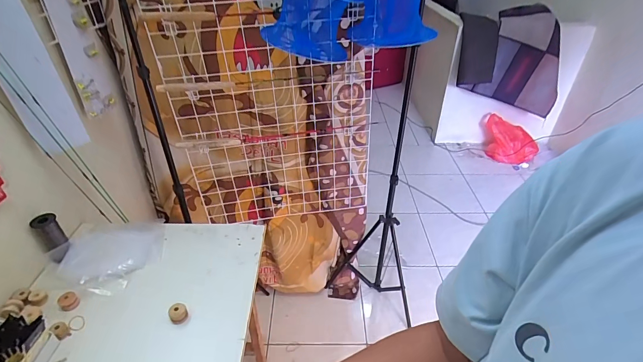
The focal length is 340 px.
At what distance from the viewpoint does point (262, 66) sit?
38.21 inches

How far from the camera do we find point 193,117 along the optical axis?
1.00 metres

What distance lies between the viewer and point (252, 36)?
881 mm

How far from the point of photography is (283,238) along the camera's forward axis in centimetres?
134.3

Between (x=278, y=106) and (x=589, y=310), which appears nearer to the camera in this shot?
(x=589, y=310)

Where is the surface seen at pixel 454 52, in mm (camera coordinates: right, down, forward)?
(931, -898, 2377)

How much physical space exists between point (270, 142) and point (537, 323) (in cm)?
95.5

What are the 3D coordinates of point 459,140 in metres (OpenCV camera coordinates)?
(1.050, -0.308, 2.592)

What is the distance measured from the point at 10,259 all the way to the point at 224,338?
482 millimetres

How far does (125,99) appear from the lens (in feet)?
3.40

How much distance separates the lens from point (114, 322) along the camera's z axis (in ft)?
2.32

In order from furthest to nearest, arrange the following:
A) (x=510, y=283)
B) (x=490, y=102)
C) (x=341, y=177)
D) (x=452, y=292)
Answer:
(x=490, y=102), (x=341, y=177), (x=452, y=292), (x=510, y=283)

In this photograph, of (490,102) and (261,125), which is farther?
(490,102)

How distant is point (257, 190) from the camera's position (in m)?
1.21

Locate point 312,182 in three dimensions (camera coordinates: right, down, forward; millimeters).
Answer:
(-32, 4, 1220)

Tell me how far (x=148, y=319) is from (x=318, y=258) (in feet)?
2.69

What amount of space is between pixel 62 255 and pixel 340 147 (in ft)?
2.66

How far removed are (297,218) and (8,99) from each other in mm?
879

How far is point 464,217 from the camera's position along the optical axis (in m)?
1.94

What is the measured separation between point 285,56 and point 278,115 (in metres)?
0.18

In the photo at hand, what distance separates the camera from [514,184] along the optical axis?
7.403ft

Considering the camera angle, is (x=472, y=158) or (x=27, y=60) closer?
(x=27, y=60)

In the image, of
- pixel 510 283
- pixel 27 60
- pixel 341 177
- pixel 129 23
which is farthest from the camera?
pixel 341 177
